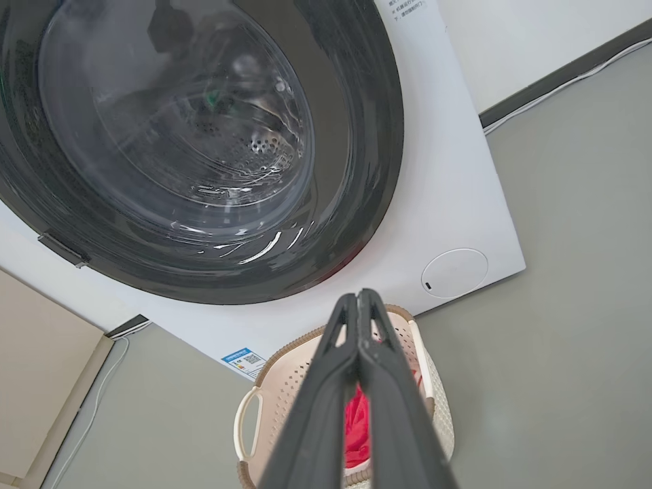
Query: Which is closer to the camera if you compare the point at <599, 357> and the point at <539, 328>? Answer in JSON.
Result: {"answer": "point at <599, 357>"}
Query: Which is closer to the camera if you compare the point at <38, 310> and the point at <646, 272>? Answer in JSON.
Result: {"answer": "point at <646, 272>"}
Query: Which is closer to the camera if you compare the point at <487, 286> and the point at <607, 293>? Answer in JSON.
Result: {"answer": "point at <607, 293>"}
Query: Could you work out the distance between the point at <338, 68> and the point at <487, 286>, in centimeters? Answer in JSON.
Result: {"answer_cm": 43.0}
Query: i need the depth for the point at <338, 68>
(Unit: centimeters) Answer in JSON.
Result: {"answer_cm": 31.2}
Query: distance from the point at <607, 293> to the point at <646, 272>, in centimeters? Answer in JSON.
Result: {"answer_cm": 5.8}
